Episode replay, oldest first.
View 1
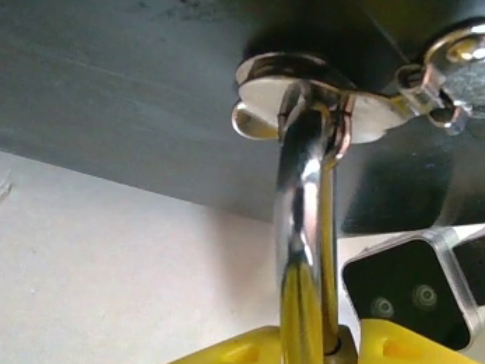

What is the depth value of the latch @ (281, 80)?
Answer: About 0.073 m from the camera.
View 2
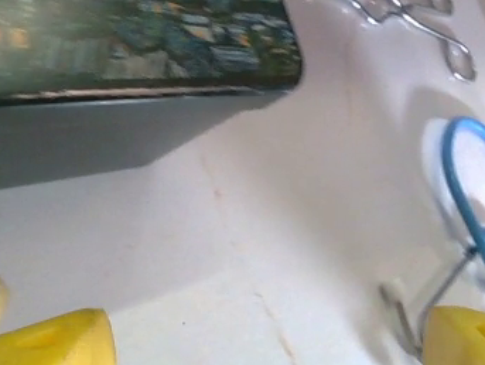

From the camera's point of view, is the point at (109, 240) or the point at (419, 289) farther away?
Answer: My answer is the point at (419, 289).
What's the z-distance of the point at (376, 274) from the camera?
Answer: Around 0.313 m.
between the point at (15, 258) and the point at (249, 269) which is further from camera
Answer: I'd go with the point at (249, 269).
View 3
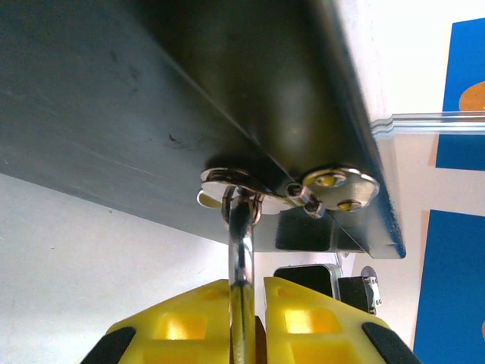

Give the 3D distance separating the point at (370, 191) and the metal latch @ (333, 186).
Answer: Around 0.009 m, point to point.
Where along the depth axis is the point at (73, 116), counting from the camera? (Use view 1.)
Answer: Estimated at 0.099 m.
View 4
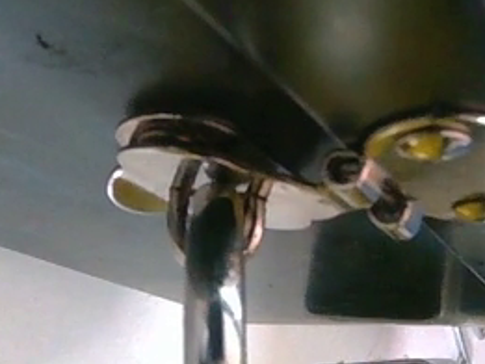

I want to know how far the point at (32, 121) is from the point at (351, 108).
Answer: 0.034 m or so.
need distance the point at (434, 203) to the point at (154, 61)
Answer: Around 0.038 m, point to point.
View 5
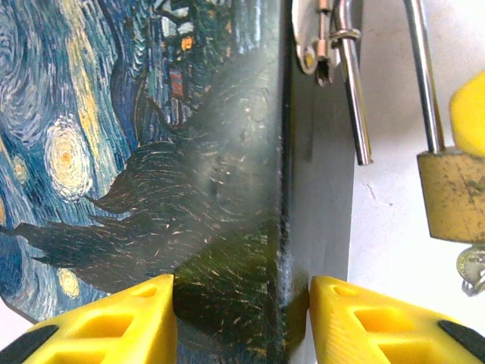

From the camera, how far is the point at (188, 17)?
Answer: Maybe 0.069 m.
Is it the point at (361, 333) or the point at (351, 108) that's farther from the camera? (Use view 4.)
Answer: Looks like the point at (361, 333).
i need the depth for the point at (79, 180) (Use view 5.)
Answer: It's 0.107 m away.
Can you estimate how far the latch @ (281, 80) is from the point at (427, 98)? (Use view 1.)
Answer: Somewhere around 0.022 m.
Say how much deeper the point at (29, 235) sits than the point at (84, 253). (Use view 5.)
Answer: By about 0.022 m.
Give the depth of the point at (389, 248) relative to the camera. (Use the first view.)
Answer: That's 0.193 m.
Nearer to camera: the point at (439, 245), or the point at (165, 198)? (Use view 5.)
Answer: The point at (165, 198).
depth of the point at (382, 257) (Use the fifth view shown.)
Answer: Around 0.138 m.
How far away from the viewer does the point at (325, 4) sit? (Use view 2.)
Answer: About 0.364 m from the camera.
